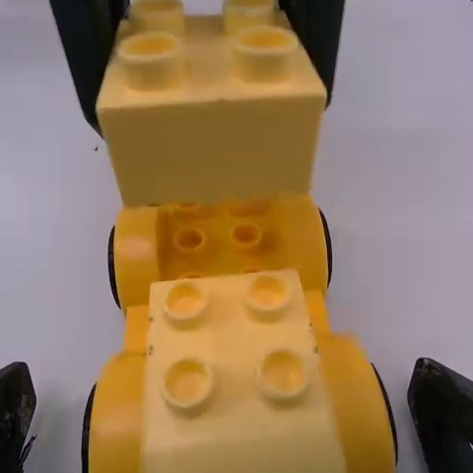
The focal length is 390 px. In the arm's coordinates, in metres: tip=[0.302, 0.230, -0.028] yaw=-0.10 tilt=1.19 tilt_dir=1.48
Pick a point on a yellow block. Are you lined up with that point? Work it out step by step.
Yellow block: at (243, 415)
Going straight down, the gripper lands at: (222, 382)
Offset right in the picture ~ 0.005 m
Offset up in the picture ~ -0.017 m
Picture right, in the arm's axes = (cos(yaw), sin(yaw)) = (cos(-0.10), sin(-0.10)) = (0.995, -0.100)
Picture up, in the arm's axes = (-sin(yaw), cos(yaw)) = (0.100, 0.995)
Move = offset right * picture right + offset up * picture up = 0.005 * (0.995, -0.100) + (-0.017) * (0.100, 0.995) = (0.003, -0.017) m
Target = tip + move = (0.302, 0.230) + (0.003, -0.017) = (0.305, 0.213) m
Length of the move = sqrt(0.003**2 + (-0.017)**2) = 0.017 m
Lined up (within 0.02 m)? 0.017 < 0.02, so yes
